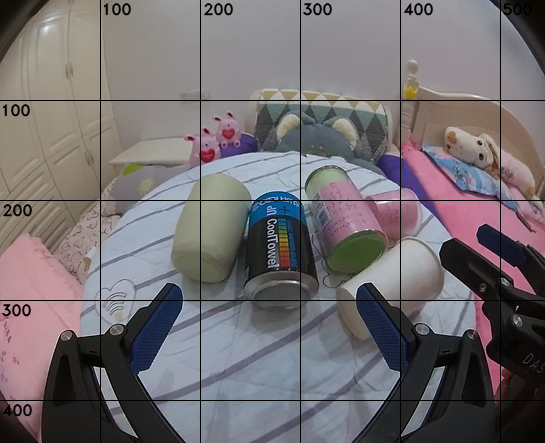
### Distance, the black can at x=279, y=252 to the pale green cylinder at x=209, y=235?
67 millimeters

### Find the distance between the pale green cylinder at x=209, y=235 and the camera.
189 millimeters

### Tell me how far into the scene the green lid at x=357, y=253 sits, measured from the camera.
195 millimeters

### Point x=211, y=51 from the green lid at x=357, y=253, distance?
1372 millimeters

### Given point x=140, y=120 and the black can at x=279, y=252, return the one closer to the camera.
the black can at x=279, y=252

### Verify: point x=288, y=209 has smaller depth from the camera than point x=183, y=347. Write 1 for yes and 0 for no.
0

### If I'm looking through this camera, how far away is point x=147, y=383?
124 millimeters

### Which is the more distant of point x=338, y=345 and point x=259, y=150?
point x=259, y=150

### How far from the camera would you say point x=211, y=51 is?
926 millimeters

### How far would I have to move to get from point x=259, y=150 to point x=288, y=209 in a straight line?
883 millimeters

